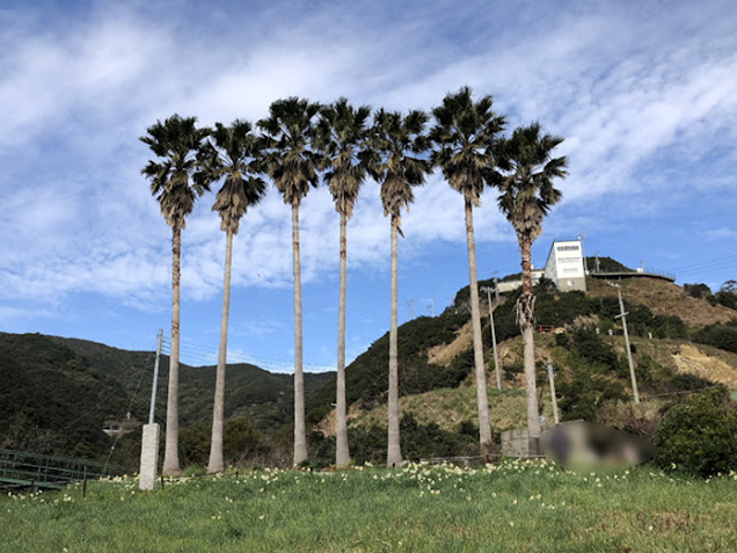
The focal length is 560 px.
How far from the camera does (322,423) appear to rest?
6882 cm

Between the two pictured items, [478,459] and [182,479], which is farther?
[478,459]

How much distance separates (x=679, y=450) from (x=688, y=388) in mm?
56870

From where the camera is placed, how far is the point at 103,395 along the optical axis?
79.3 metres

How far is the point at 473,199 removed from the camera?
97.2 feet

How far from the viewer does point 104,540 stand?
9.39 metres

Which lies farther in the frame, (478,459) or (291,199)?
(291,199)

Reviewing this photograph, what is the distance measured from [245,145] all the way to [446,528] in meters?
28.0

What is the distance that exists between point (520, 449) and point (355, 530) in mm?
18945

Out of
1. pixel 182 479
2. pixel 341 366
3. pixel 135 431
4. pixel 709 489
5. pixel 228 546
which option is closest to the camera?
pixel 228 546

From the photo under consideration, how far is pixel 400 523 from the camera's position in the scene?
9.36 m

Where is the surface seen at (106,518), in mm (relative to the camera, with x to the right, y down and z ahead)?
(-5551, 5120, 11908)

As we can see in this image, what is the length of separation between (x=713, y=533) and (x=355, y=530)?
5067 mm

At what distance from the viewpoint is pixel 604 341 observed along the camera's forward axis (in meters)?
74.3

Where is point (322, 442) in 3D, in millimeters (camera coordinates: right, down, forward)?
(-4219, 15268, 51910)

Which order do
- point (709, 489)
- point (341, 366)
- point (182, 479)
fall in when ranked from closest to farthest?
1. point (709, 489)
2. point (182, 479)
3. point (341, 366)

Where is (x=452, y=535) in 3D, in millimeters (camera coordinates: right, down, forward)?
(1211, 3721, 8110)

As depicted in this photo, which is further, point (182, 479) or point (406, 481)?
point (182, 479)

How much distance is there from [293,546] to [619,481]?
7884 mm

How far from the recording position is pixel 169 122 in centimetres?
3231

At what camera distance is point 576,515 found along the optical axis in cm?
912

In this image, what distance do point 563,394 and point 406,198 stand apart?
3638 centimetres

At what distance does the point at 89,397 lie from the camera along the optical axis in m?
75.6
